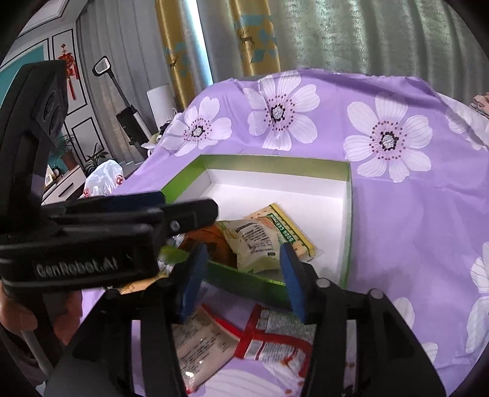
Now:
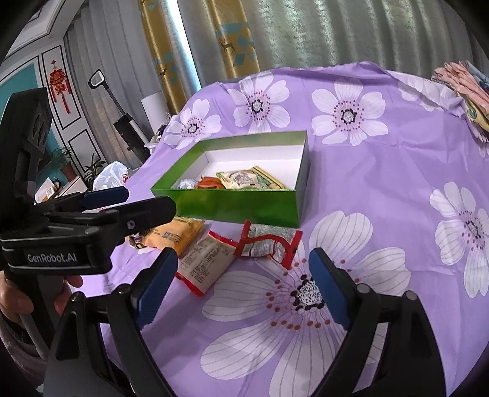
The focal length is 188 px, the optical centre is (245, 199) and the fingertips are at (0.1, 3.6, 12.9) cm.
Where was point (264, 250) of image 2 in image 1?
[277, 358]
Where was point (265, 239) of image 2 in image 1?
[281, 343]
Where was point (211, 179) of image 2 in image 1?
[210, 230]
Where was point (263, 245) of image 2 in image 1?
[277, 352]
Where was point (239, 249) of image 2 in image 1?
[242, 346]
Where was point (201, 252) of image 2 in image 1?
[190, 337]
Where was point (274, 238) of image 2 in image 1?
[294, 342]
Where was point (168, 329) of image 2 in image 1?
out of view
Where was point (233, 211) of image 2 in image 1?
[240, 282]
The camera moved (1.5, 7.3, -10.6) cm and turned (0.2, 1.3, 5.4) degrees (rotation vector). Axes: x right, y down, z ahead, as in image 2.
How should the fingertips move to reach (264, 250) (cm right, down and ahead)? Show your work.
Same point in image 1: (277, 358)
Lens distortion: too large to triangulate
Estimated depth ≈ 22.4 cm
Right of the camera ≈ 2.3 cm
Down from the camera ≈ 6.3 cm
Offset = (right, down, depth) − fingertips = (2.3, 6.3, 22.4) − (0.1, 3.6, 12.9) = (2.2, 2.7, 9.5) cm
Would the fingertips close on that exact spot? no
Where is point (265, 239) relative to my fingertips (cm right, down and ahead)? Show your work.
Same point in image 1: (281, 343)
Lens distortion: too large to triangulate
Estimated depth ≈ 23.4 cm
Right of the camera = (x − centre x) × depth ÷ focal length = (265 − 245) × 23.4 ÷ 188 = 2.5 cm
Down from the camera = (y − centre y) × depth ÷ focal length = (239 − 199) × 23.4 ÷ 188 = 5.0 cm
Offset = (right, down, depth) − fingertips = (2.5, 5.0, 23.4) − (0.1, 3.6, 12.9) = (2.4, 1.4, 10.5) cm
Would the fingertips close on that exact spot? no
